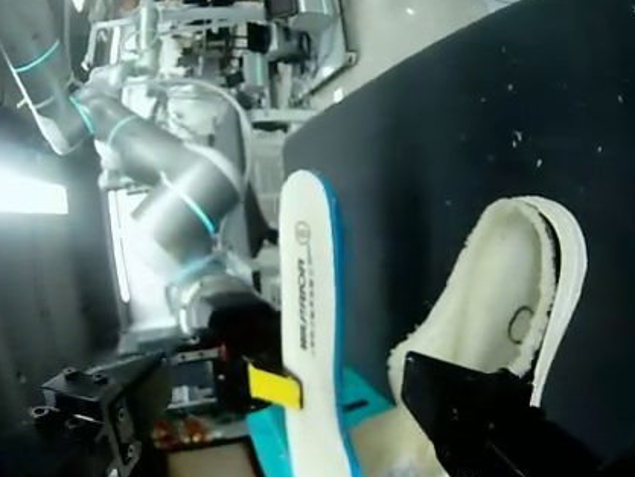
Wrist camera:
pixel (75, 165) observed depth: 3.79 m
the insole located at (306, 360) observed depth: 0.17 m
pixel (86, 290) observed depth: 4.20 m
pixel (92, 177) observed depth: 4.09 m
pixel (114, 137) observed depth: 0.42 m
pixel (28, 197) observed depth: 1.93 m
